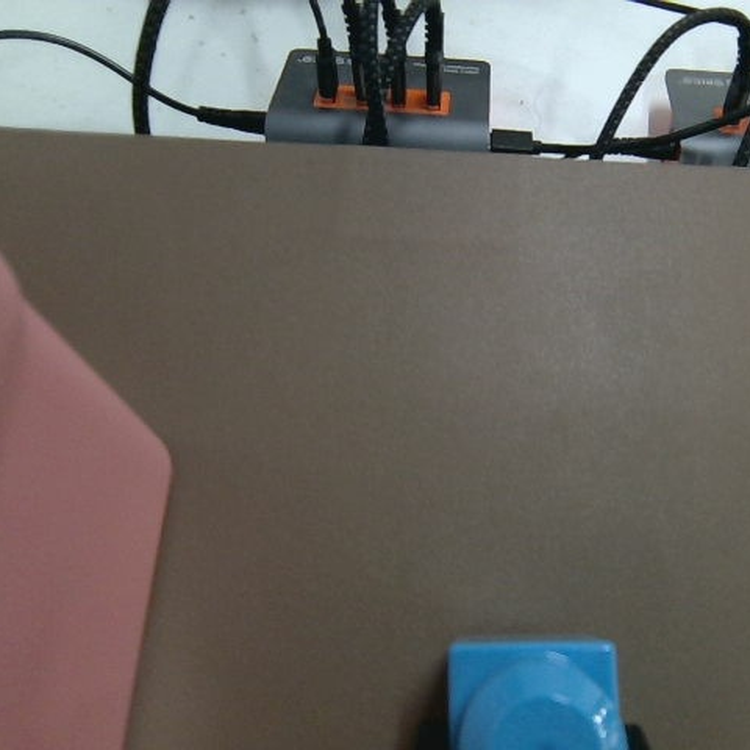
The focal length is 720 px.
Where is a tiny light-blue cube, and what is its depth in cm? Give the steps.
Pixel: (532, 703)
Edges: (447, 694), (617, 694)
Apparent span = 617 - 447 = 170 px
True span: about 3.7 cm
Distance = focal length * true span / apparent span = 720 * 3.7 / 170 = 15.7 cm
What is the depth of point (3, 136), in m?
0.21
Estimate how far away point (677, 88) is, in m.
0.33
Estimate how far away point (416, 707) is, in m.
0.17
